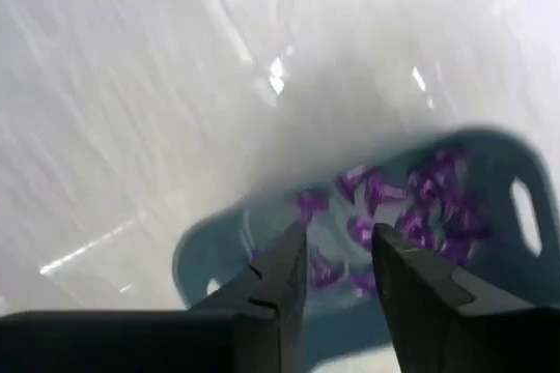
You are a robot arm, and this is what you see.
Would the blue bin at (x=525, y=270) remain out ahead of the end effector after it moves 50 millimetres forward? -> No.
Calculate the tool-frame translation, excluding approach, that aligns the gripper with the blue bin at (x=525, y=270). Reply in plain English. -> To center the blue bin at (x=525, y=270) on the tool axis, the gripper moves 83 millimetres right and 33 millimetres down.
